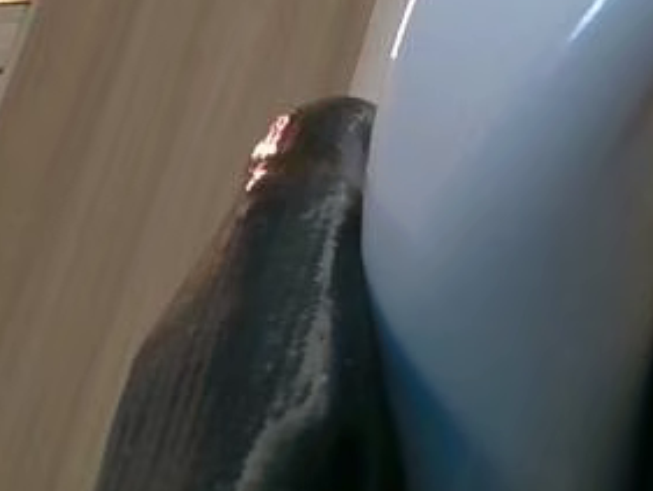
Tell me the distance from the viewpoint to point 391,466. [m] 0.066 m
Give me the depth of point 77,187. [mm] 898 mm
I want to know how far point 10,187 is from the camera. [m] 0.848 m
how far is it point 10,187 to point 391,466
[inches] 32.9 in
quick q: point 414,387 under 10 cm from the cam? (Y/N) Y
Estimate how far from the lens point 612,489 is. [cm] 6.8 cm
